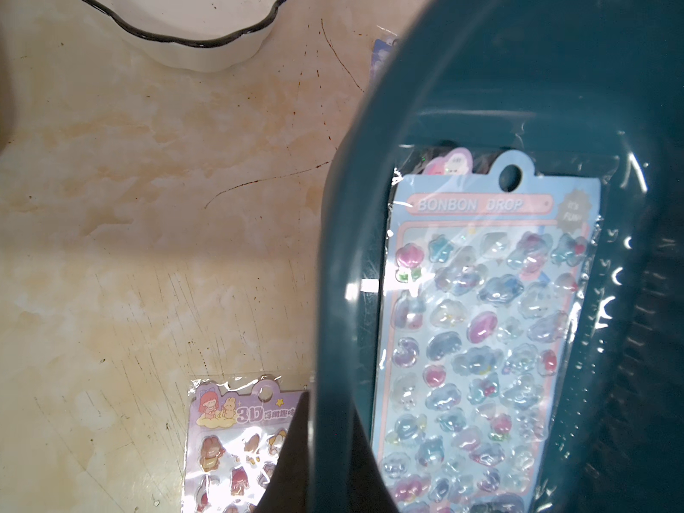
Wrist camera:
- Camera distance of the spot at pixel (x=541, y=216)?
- 111 mm.
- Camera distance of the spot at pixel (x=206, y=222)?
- 186 mm.
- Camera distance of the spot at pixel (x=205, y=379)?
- 180 mm.
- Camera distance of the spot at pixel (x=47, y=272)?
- 154 mm.
